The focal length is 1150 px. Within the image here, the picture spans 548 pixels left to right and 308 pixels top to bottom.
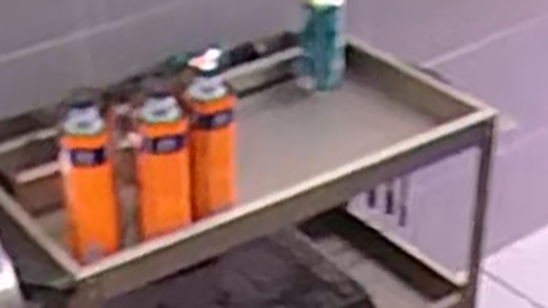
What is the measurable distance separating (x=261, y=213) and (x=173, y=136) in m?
0.195

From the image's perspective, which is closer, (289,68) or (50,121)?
(50,121)

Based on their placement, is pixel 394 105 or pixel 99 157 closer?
pixel 99 157

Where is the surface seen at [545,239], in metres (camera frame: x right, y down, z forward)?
(0.663, 0.209, 2.849)

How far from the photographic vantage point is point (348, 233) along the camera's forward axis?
2.031 meters

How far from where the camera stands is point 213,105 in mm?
1456

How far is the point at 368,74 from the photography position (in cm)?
186.8

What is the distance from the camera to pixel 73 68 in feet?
5.392

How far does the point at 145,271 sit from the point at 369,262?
0.683 metres

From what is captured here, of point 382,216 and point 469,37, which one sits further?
point 469,37

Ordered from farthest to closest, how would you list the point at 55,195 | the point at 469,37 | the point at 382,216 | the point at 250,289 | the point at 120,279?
the point at 469,37, the point at 382,216, the point at 250,289, the point at 55,195, the point at 120,279

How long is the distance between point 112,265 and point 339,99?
60.2 cm

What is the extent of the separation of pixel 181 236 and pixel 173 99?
0.188 m

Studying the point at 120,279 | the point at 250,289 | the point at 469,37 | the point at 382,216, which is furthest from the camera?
the point at 469,37

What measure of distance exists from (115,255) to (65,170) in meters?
0.130

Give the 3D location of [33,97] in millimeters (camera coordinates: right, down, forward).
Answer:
(-356, -83, 1680)

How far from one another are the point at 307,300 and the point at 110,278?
1.563 ft

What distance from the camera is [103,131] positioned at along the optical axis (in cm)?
140.3

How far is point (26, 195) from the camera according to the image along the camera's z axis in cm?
157.0

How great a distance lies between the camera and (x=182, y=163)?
56.86 inches

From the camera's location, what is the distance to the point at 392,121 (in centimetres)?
187.1

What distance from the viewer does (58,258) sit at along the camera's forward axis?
1.402m

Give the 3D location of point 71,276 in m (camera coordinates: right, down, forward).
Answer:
(-0.241, 0.146, 1.360)
